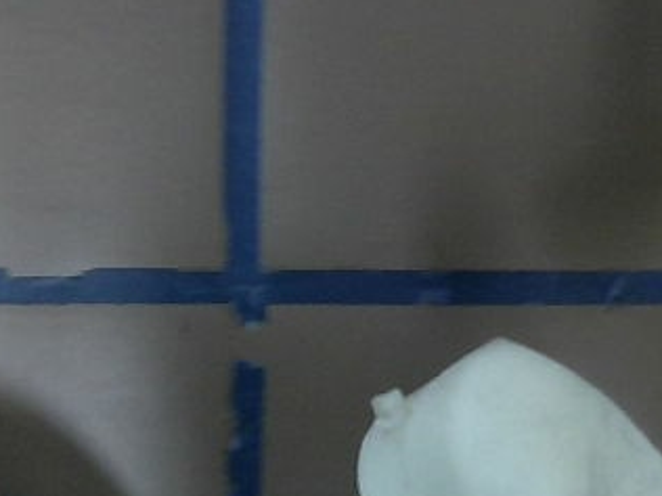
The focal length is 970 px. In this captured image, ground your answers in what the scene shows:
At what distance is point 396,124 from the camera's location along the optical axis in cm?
26.6

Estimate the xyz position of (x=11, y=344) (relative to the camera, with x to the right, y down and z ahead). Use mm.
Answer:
(-87, 26, 278)

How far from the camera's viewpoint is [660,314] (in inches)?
10.81

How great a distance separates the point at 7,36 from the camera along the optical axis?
0.26 metres

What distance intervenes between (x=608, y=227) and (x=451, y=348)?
2.24 inches

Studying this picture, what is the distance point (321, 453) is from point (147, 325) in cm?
6.1

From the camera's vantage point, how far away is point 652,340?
27.6cm

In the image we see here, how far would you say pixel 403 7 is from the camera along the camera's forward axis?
0.26m

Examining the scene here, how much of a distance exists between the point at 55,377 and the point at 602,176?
0.16 meters

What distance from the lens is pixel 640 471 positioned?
0.15 meters

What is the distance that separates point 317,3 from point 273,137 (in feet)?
0.12

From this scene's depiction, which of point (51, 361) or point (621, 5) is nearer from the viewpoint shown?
point (621, 5)

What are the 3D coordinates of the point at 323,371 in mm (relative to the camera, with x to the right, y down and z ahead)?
(-2, 35, 279)

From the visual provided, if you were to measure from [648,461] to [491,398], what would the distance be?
29mm

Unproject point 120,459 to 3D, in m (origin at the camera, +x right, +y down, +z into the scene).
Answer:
(-0.059, 0.060, 0.284)

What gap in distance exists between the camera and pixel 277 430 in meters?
0.28

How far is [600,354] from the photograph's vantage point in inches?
10.90

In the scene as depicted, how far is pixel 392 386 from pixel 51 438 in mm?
96

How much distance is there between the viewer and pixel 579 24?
0.851ft
